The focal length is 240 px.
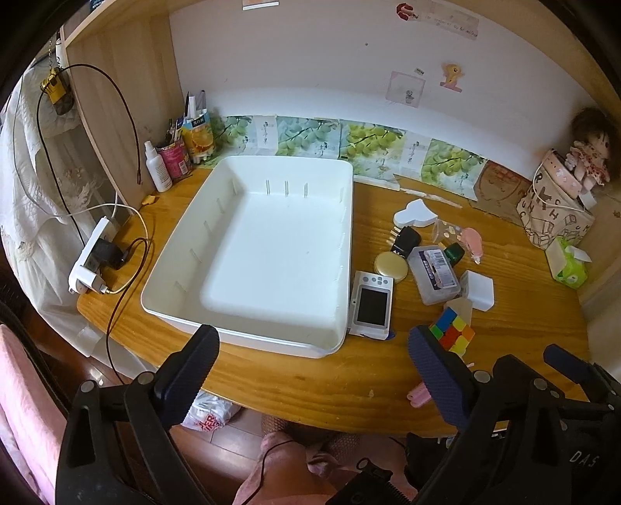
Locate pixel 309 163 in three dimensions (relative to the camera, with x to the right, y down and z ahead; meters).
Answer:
(-0.002, -0.168, 0.397)

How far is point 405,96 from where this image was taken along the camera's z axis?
384 mm

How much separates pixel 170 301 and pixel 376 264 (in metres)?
0.301

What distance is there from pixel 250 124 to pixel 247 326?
47.9cm

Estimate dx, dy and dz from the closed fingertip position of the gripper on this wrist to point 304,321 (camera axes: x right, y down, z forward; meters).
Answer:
(-0.008, 0.048, 0.180)

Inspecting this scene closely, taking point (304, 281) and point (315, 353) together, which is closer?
point (315, 353)

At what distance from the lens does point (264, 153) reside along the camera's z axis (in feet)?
1.827

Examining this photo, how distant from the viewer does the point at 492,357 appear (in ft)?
0.868

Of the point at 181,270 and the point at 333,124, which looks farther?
the point at 333,124

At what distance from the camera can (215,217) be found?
1.273 feet

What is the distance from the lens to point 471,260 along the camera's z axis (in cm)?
37.0

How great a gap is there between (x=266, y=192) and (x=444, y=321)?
0.384m

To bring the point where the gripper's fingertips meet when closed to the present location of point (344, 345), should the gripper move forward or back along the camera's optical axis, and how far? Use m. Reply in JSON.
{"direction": "forward", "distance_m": 0.160}

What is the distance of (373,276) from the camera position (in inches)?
12.66

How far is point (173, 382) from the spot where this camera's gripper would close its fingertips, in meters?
0.081

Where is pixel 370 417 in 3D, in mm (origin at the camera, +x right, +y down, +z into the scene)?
(72, 190, 235)

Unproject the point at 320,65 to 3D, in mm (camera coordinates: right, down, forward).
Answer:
(19, -397, 372)

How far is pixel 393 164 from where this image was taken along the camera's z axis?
1.726 feet

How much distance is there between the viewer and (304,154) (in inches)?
21.98

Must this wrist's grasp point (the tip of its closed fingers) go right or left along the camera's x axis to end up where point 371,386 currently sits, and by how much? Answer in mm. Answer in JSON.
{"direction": "right", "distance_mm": 75}

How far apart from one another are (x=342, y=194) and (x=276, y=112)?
0.267m

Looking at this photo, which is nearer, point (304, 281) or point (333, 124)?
point (304, 281)

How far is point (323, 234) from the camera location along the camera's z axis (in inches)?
15.67

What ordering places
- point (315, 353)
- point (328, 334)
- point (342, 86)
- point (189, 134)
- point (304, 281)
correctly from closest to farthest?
point (315, 353) < point (328, 334) < point (304, 281) < point (342, 86) < point (189, 134)

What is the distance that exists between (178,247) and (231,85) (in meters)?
0.415

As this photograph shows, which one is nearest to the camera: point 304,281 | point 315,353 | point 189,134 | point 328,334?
point 315,353

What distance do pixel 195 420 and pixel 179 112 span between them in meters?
0.967
